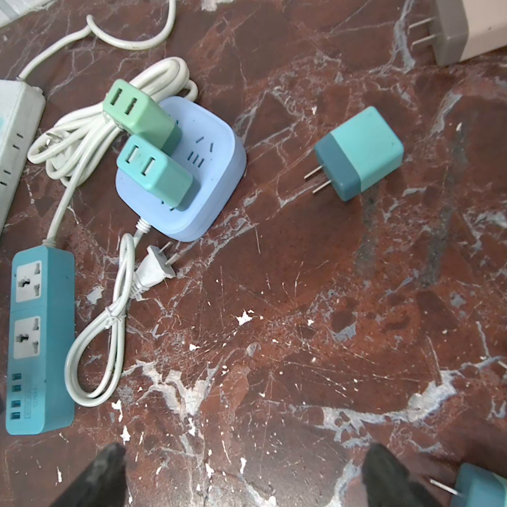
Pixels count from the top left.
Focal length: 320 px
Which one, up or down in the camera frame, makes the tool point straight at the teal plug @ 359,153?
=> up
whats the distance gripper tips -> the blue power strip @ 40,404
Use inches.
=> 10.2
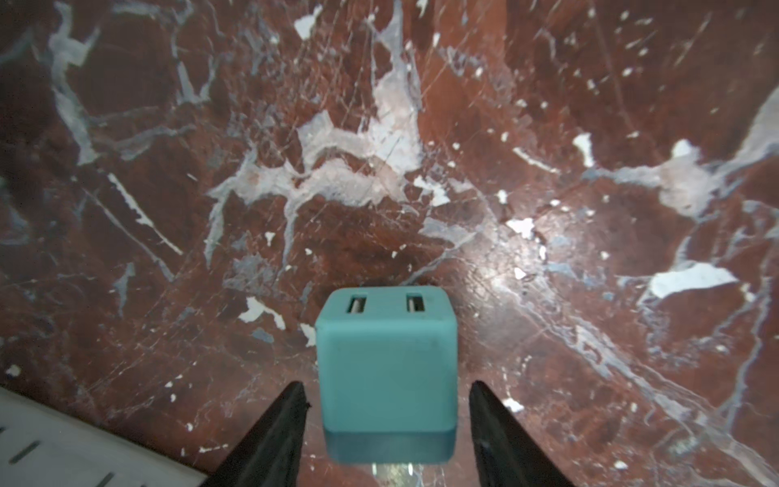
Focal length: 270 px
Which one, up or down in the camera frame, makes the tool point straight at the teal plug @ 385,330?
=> up
